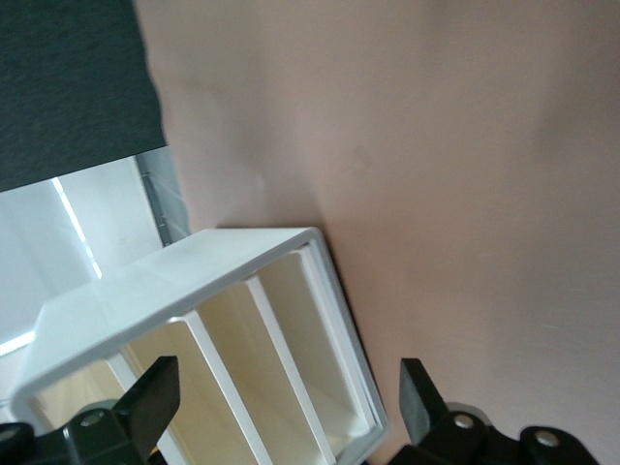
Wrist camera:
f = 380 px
The camera is separated from the spot at pixel [201, 274] by 37.7 cm.
Looking at the spot at pixel [270, 45] and the spot at pixel [604, 145], the one further back is the spot at pixel [270, 45].
In camera coordinates, the spot at pixel [116, 449] has a depth of 8.8 cm.
